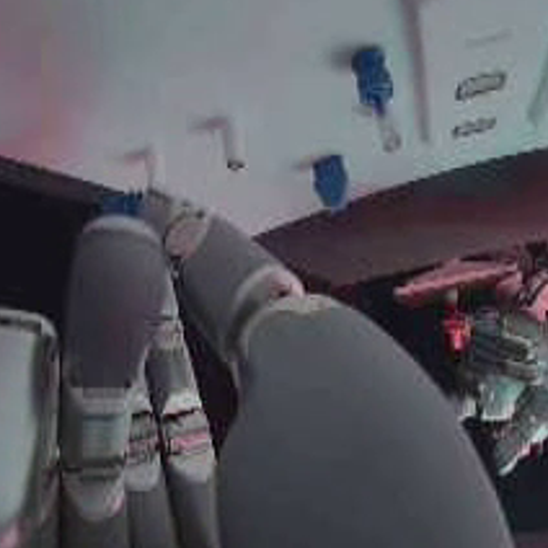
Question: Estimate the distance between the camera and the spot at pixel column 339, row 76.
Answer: Looks like 142 mm.

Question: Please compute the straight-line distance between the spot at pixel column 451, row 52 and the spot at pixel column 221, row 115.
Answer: Close to 96 mm.

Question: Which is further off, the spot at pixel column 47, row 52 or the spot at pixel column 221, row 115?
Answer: The more distant is the spot at pixel column 221, row 115.

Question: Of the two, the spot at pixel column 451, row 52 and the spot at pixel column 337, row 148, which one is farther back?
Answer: The spot at pixel column 337, row 148 is deeper.

